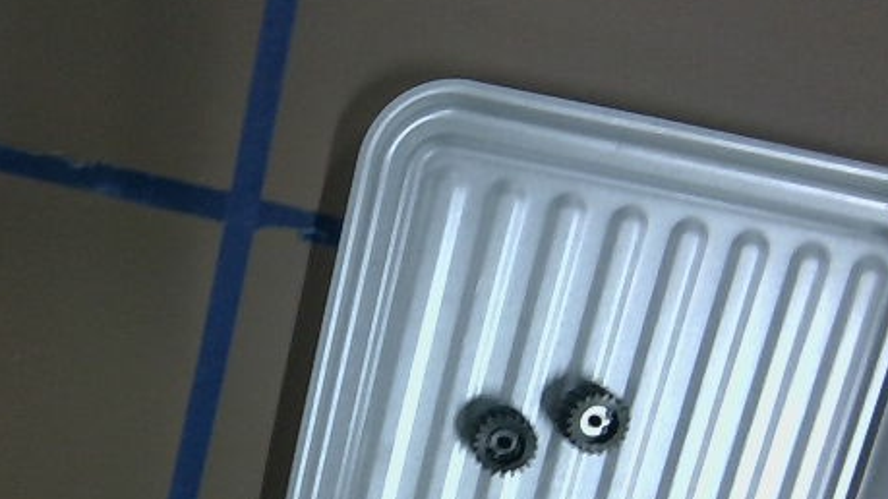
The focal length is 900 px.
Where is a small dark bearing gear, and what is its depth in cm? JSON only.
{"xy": [500, 436], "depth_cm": 29.1}
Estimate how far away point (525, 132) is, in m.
0.281
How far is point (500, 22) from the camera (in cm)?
27.7
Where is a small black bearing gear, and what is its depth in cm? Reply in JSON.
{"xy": [594, 420], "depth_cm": 29.6}
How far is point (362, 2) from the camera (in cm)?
27.6
